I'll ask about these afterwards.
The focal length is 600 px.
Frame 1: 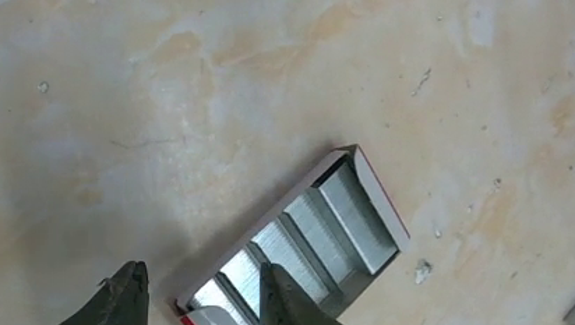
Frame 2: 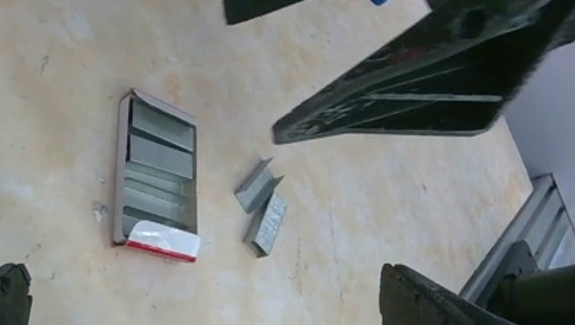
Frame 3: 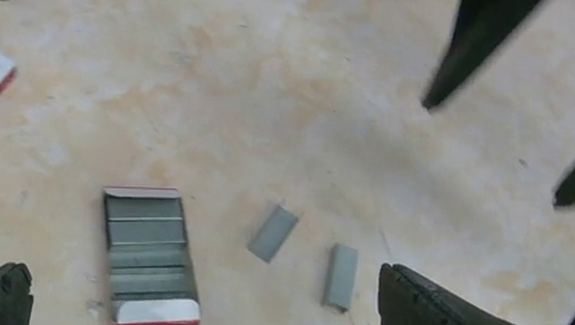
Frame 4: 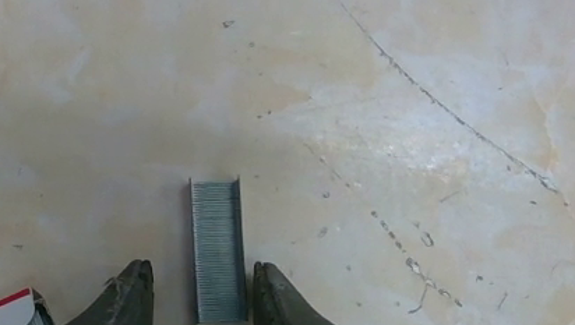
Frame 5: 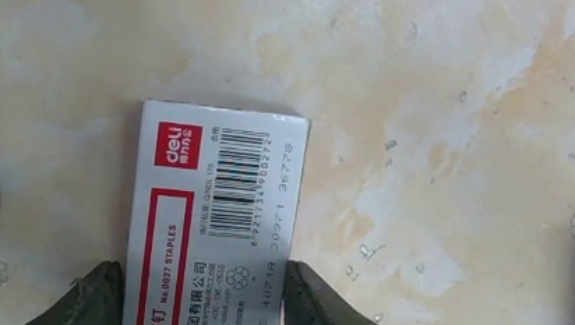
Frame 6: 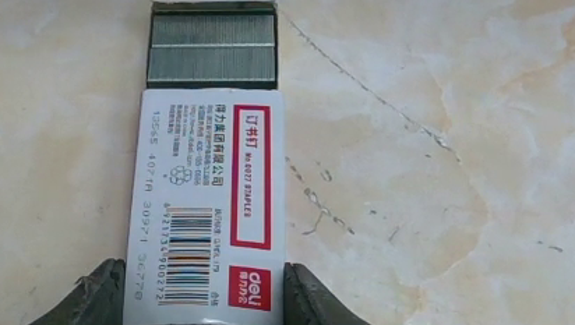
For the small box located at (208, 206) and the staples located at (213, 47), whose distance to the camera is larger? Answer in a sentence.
Seen from the camera, of the small box located at (208, 206) and the staples located at (213, 47) the further one is the staples.
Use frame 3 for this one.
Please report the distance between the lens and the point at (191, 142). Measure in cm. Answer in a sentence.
In camera coordinates, the point at (191, 142) has a depth of 33.6cm.
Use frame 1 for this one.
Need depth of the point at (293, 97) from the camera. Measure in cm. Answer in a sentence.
The point at (293, 97) appears at a camera distance of 17.8cm.
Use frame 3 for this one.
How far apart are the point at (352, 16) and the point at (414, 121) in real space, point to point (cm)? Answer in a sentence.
The direct distance between the point at (352, 16) and the point at (414, 121) works out to 9.7cm.
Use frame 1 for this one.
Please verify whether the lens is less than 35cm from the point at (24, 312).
yes
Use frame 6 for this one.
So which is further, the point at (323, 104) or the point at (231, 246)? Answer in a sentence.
Of the point at (323, 104) and the point at (231, 246), the more distant from the viewpoint is the point at (323, 104).
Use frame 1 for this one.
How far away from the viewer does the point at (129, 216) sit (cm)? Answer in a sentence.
The point at (129, 216) sits 15.4cm from the camera.
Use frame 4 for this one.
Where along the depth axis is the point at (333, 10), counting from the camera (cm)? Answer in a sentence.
The point at (333, 10) is at a depth of 17.1cm.
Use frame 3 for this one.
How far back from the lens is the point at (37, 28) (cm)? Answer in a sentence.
The distance from the camera to the point at (37, 28) comes out to 33.6cm.
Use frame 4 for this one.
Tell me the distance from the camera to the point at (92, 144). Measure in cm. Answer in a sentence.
From where the picture was taken, the point at (92, 144) is about 15.4cm away.
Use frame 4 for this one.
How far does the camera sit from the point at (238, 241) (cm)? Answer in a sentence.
From the lens, the point at (238, 241) is about 15.3cm away.
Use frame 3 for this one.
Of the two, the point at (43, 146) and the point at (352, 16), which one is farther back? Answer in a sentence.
Of the two, the point at (43, 146) and the point at (352, 16), the farther is the point at (352, 16).
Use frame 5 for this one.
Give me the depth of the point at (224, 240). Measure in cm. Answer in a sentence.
The distance between the lens and the point at (224, 240) is 14.1cm.
